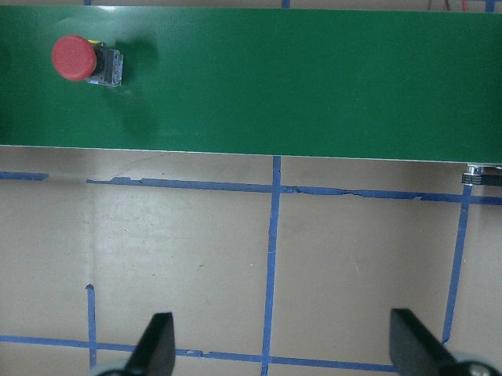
In the left-right direction, the red button at (74, 57) is displaced from the claw by 174 mm left.
To point straight at the red button at (74, 57), the robot's hand shifts in its camera picture up.
The gripper's remaining advance to be level with the red button at (74, 57) is 188 mm.
